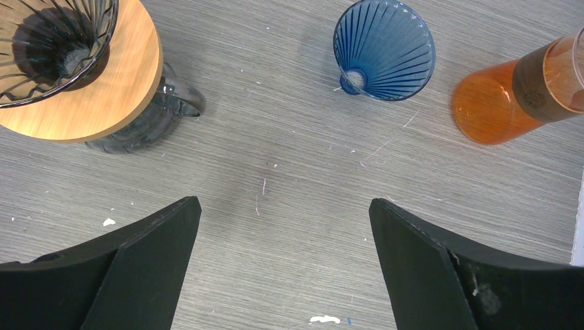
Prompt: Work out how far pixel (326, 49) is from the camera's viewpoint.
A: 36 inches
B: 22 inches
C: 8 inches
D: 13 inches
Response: D: 13 inches

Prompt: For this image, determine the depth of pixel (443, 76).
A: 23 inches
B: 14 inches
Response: B: 14 inches

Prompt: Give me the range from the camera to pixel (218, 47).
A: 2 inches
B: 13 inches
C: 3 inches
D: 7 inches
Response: B: 13 inches

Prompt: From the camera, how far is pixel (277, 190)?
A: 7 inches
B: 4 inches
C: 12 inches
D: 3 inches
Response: C: 12 inches

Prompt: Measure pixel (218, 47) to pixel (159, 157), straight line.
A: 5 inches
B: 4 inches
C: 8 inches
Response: A: 5 inches

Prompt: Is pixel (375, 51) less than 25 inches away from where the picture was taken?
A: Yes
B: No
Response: A: Yes

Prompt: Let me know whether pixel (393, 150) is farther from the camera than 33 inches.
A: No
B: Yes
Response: A: No

